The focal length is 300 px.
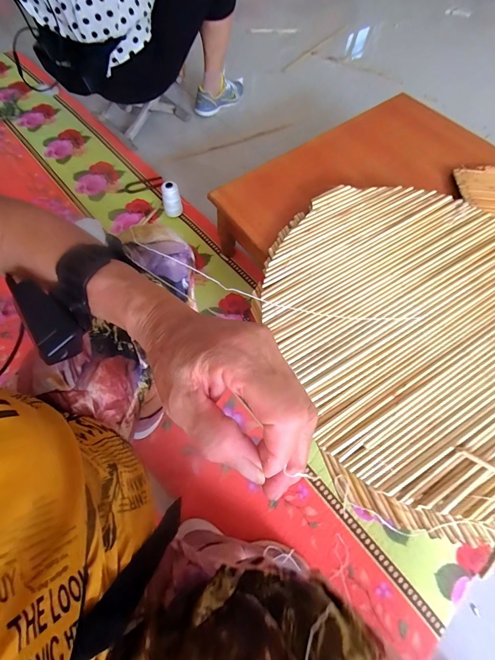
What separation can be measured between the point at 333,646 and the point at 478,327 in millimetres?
492

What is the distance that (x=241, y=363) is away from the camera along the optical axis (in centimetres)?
16.4

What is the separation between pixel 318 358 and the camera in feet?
1.734

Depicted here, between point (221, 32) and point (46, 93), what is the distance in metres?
0.595

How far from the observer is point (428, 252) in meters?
0.585

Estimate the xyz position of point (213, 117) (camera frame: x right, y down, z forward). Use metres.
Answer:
(-0.126, -0.788, 1.004)

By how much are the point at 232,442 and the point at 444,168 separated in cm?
82.4

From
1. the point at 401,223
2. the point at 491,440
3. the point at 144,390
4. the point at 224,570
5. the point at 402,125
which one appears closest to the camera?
the point at 224,570

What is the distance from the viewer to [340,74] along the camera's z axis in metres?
1.140

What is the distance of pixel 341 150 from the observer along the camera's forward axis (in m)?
0.678

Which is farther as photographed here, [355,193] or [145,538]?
[355,193]

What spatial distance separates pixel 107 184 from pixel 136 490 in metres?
0.866

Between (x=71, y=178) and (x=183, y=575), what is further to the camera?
(x=71, y=178)

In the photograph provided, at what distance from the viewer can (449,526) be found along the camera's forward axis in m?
0.467

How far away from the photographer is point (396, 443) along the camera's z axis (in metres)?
0.490

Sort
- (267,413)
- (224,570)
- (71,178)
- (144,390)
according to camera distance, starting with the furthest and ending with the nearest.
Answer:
(71,178) → (144,390) → (224,570) → (267,413)

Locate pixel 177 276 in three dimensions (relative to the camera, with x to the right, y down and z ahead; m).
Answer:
(-0.086, -0.068, 0.356)

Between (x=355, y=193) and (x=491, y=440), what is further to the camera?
(x=355, y=193)

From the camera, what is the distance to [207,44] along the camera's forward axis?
0.785m

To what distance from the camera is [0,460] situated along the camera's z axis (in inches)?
8.42

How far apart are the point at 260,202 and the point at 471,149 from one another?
0.531 m

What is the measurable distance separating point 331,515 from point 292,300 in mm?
429

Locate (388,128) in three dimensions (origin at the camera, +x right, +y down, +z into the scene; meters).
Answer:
(0.347, -0.503, 0.709)
